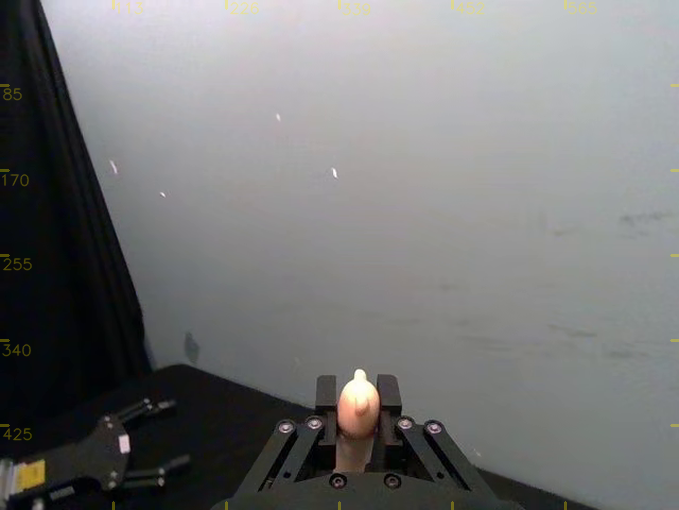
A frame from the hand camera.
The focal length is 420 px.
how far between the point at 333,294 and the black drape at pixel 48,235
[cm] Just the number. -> 72
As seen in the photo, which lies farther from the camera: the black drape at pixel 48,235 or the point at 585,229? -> black drape at pixel 48,235
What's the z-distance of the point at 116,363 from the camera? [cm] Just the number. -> 97
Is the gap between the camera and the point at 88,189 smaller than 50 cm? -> No
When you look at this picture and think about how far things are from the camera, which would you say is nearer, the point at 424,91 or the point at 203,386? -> point at 424,91
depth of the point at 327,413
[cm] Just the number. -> 14
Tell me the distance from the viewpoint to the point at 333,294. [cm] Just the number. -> 57
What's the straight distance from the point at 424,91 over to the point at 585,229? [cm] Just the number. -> 20
